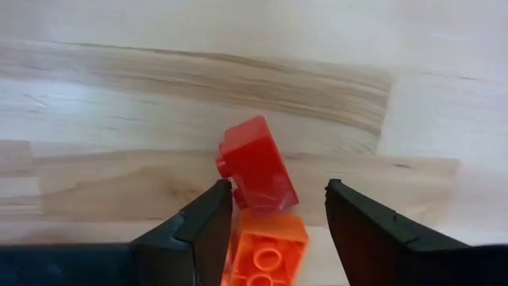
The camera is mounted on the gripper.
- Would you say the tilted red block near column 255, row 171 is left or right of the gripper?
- Left
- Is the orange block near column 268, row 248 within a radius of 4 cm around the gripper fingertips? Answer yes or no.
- Yes
